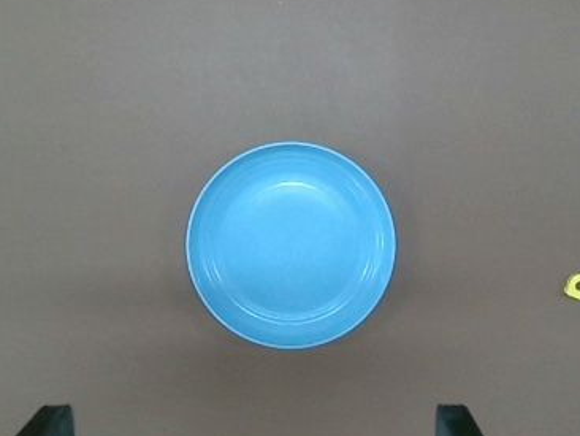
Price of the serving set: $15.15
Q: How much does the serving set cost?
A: The serving set costs $15.15.
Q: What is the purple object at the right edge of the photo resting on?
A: It's yellow, not purple; a brownish-grey surface.
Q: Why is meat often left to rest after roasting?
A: Resting helps the meat keep its juices when it is cut.
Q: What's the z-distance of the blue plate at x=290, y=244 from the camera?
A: It's about 23.6 in away.
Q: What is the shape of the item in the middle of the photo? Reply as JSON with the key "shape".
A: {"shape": "round"}
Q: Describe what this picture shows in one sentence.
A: A blue plate sits on a plain brownish-grey surface, with part of a small yellow object at the right edge and two dark gripper tips at the bottom.
